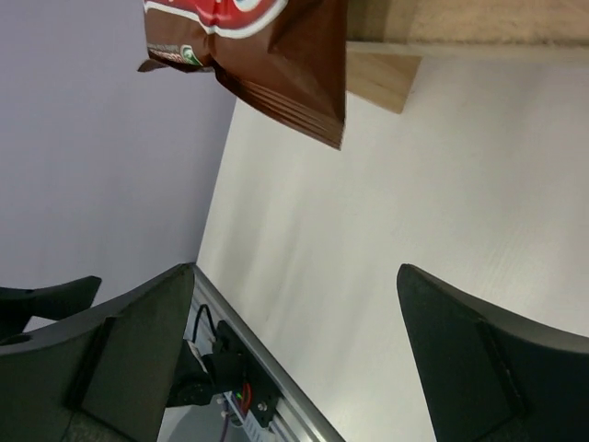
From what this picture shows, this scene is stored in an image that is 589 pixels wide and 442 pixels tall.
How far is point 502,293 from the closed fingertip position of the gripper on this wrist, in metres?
0.24

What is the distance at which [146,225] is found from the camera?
0.73 m

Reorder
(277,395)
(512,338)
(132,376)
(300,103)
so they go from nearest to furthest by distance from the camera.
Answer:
(512,338) → (132,376) → (300,103) → (277,395)

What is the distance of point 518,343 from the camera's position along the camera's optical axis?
0.07 metres

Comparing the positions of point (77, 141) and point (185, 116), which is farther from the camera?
point (185, 116)

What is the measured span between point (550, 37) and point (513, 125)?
0.771 ft

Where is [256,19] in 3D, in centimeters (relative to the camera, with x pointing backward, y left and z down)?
(-14.0, 1.6, -8.1)

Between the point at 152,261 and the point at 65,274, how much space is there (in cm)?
16.0

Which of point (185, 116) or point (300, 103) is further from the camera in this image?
point (185, 116)

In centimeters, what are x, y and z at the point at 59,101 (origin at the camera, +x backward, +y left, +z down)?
(-57.6, 38.6, -19.9)

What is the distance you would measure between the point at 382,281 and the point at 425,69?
23.4 cm

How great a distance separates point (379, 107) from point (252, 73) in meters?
0.30

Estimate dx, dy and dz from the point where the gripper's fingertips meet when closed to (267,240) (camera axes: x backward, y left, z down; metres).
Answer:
(-0.435, 0.048, 0.006)

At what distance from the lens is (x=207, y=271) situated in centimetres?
74.1

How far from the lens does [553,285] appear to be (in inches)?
10.98

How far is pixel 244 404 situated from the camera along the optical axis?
0.58 metres

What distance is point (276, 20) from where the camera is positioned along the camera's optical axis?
13.5 centimetres

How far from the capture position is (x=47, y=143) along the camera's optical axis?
1.927 ft

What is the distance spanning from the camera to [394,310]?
0.39 meters

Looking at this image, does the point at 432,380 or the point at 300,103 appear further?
the point at 300,103

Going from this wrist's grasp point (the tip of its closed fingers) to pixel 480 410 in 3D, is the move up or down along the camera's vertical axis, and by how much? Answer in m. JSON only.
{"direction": "down", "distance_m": 0.024}

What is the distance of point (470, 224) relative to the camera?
333 millimetres

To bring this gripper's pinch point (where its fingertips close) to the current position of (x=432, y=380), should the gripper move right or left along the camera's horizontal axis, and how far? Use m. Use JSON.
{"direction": "right", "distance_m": 0.044}

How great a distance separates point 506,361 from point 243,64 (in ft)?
0.49

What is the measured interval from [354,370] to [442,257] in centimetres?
17.4

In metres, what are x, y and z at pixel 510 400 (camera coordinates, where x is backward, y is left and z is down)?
(-0.071, -0.042, 0.035)

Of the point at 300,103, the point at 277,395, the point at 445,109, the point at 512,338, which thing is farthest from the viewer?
the point at 277,395
